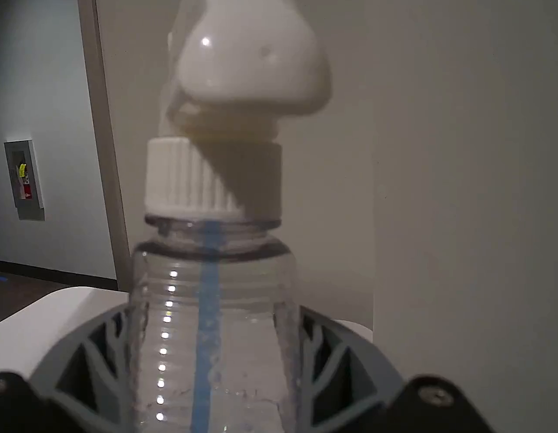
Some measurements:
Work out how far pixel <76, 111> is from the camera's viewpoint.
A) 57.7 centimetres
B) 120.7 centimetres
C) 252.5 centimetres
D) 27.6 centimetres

C) 252.5 centimetres

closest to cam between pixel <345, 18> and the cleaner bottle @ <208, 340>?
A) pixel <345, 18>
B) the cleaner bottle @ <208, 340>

B) the cleaner bottle @ <208, 340>

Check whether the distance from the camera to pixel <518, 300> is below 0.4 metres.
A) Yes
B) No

A) Yes

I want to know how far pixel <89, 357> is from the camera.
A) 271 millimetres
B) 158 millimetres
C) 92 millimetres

C) 92 millimetres

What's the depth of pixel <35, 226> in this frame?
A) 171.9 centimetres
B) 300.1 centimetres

B) 300.1 centimetres

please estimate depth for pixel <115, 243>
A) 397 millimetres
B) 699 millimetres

B) 699 millimetres

